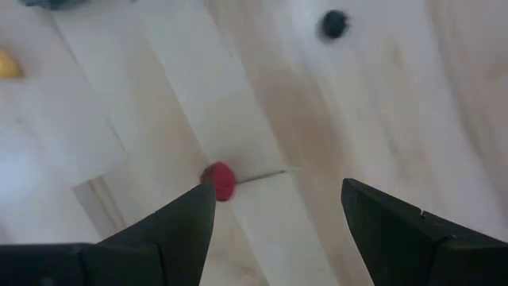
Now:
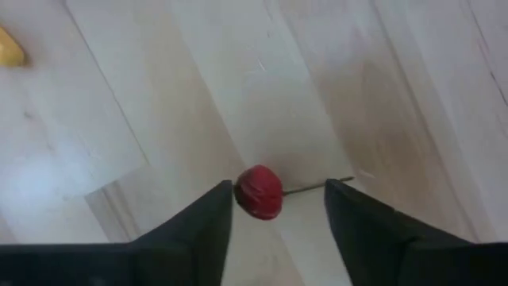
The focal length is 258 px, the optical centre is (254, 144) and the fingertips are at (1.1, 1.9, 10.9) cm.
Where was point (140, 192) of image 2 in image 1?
[123, 185]
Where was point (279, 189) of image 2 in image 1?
[233, 179]
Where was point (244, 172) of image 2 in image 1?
[208, 167]
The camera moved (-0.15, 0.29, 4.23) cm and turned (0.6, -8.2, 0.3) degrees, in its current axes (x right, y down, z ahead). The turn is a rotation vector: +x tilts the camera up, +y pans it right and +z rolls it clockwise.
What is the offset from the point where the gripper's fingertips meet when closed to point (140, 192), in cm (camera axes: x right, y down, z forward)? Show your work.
Same point in image 1: (123, 185)
Lens distortion: small
Without the rotation = (123, 185) rotated by (-0.6, 8.2, -0.3) degrees = (167, 186)
Shift in x = 167 − 140 = 27 px
Pixels from centre = 167 − 254 = -87 px
Depth = (focal length × move right − pixels from centre × move ahead) / shift = (258 × (-0.15) − (-87) × 4.23) / 27 = (-38.7 − (-368.01)) / 27 = 329.31 / 27 = 12.2 cm
Right of the camera = (x − centre x) × depth / focal length = (140 − 254) × 12.2 / 258 = -5.4 cm
Down from the camera = (y − centre y) × depth / focal length = (192 − 144) × 12.2 / 258 = 2.3 cm
From the fingertips = (right, down, depth) − fingertips = (-5.4, 2.3, 12.2) − (1.1, 1.9, 10.9) = (-6.5, 0.4, 1.3) cm
If I closed now, would that point be between the fingertips? no
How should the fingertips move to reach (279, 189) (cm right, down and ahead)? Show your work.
Same point in image 1: (233, 179)
Lens distortion: small
Without the rotation = (233, 179) rotated by (-0.6, 8.2, -0.3) degrees = (270, 182)
Shift in x = 270 − 279 = -9 px, too small to triangulate
Estimated depth ≈ 11.1 cm
Right of the camera = (x − centre x) × depth / focal length = (279 − 254) × 11.1 / 258 = 1.1 cm
Down from the camera = (y − centre y) × depth / focal length = (189 − 144) × 11.1 / 258 = 1.9 cm
From the fingertips = (right, down, depth) − fingertips = (1.1, 1.9, 11.1) − (1.1, 1.9, 10.9) = (0.0, 0.0, 0.2) cm
If I closed now, would that point be between the fingertips? yes
